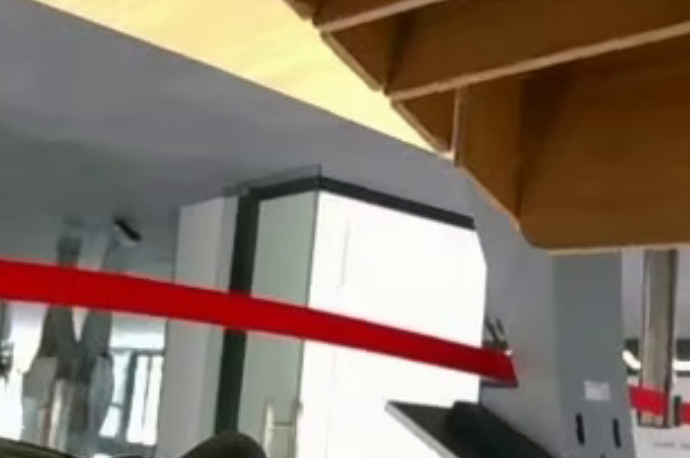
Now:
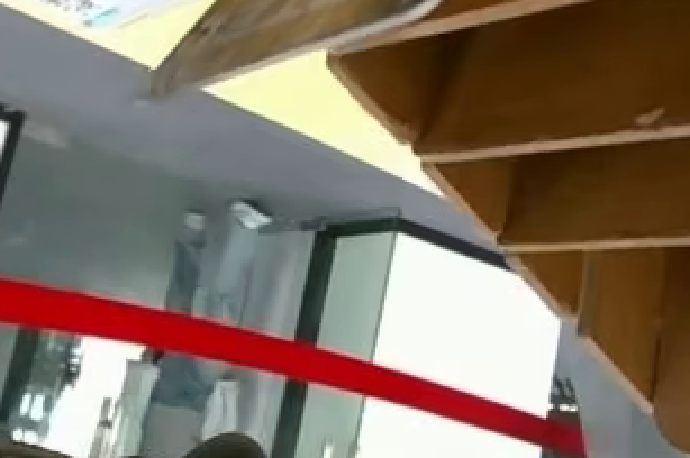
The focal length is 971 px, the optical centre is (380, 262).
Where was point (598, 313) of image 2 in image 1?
[470, 148]
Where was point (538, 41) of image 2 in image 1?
out of view
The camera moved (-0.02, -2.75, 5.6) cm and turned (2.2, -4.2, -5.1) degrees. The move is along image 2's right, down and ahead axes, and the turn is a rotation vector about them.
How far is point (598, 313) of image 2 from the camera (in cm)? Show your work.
Same point in image 1: (470, 148)
Lens distortion: small
With the camera's turn undone = (470, 148) rotated by (-2.2, 4.2, 5.1) degrees = (550, 196)
Shift in y = 196 - 313 = -117 px
Pixels from centre = 196 - 262 = -66 px
Depth = (focal length * move down - pixels from centre * move ahead) / shift = (971 * (-2.75) - (-66) * 5.6) / (-117) = (-2670.25 - (-369.6)) / (-117) = -2300.65 / (-117) = 19.7 cm
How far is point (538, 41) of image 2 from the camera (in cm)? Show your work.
Same point in image 1: out of view, so can't triangulate
Depth ≈ 15.7 cm
